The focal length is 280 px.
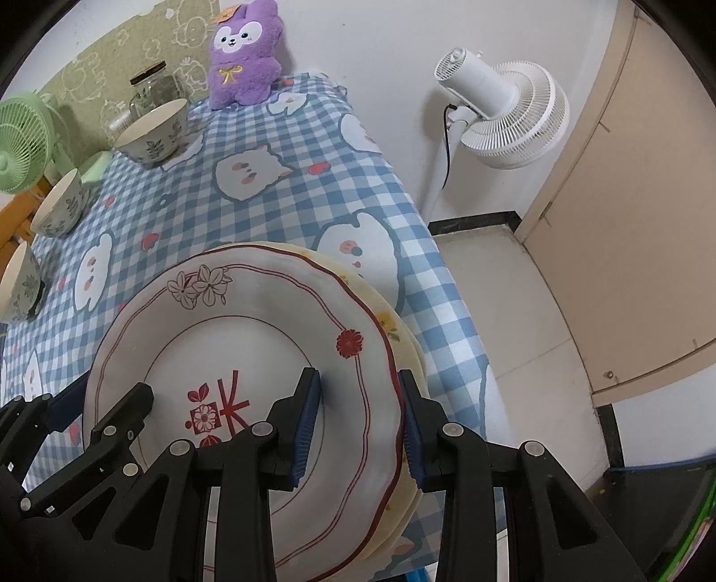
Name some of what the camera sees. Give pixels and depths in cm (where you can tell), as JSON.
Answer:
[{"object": "cream plate", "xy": [395, 328], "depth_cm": 12.1}, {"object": "beige door", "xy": [626, 224]}, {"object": "white floor fan", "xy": [505, 120], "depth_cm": 38.9}]

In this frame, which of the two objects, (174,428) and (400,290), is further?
(400,290)

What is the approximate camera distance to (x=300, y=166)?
25.9cm

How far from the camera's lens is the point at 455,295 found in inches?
7.64

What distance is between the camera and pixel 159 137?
0.235 metres

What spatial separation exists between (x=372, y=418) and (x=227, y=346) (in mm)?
88

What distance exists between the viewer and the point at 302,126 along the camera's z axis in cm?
29.9

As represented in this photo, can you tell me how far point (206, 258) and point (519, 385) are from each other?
1.047 m

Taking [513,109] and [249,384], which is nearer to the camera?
[249,384]

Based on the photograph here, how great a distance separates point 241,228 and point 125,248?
0.155 metres

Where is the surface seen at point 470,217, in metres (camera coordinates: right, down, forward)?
(0.488, -0.384, 1.068)

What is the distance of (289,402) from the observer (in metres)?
0.094

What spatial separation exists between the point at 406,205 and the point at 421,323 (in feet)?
0.370

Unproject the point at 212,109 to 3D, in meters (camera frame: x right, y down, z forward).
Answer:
(-0.263, -0.361, 0.357)

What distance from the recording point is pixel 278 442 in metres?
0.075

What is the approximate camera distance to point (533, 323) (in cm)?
96.2

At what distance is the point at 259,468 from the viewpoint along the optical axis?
0.064 m

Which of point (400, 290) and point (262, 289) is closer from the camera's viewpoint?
point (262, 289)
